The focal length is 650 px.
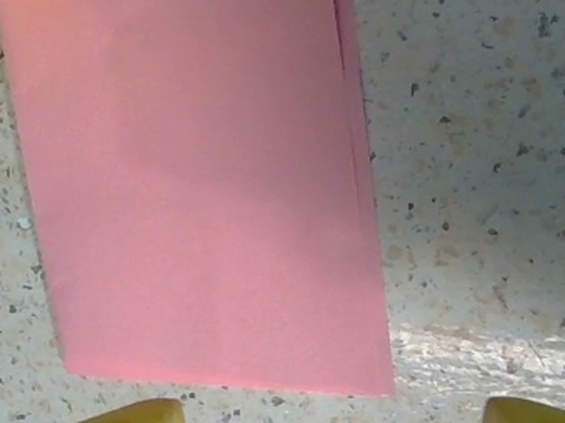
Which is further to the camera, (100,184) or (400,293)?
(100,184)

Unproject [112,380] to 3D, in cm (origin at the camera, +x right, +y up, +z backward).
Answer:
(-4.8, -4.8, -18.9)

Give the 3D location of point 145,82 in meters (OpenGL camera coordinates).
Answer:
(-0.034, 0.032, -0.163)

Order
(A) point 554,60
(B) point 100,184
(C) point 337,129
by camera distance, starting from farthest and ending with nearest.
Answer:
1. (B) point 100,184
2. (C) point 337,129
3. (A) point 554,60

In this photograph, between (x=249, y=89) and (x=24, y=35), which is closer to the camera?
(x=249, y=89)

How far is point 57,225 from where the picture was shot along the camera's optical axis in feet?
0.609

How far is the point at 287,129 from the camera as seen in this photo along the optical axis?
0.487ft

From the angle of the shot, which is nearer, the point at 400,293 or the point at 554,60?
the point at 554,60

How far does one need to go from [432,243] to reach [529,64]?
4.2 centimetres

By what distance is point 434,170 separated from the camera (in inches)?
5.33

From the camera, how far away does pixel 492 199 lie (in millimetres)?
131

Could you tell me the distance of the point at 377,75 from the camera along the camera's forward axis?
13.6cm

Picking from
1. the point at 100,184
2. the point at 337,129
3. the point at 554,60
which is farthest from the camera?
the point at 100,184

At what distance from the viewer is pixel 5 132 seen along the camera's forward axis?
0.187 metres

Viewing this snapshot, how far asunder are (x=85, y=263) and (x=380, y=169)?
9.0cm

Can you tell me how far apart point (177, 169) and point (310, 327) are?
5.1 cm

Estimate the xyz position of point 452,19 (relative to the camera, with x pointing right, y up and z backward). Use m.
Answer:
(0.034, 0.038, -0.127)

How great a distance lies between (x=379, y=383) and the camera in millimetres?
151

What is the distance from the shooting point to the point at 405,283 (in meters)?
0.143

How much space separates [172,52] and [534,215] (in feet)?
0.299

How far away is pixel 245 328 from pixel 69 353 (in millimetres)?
61

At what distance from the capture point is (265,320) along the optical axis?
0.530 ft

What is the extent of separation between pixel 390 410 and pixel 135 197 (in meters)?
0.083
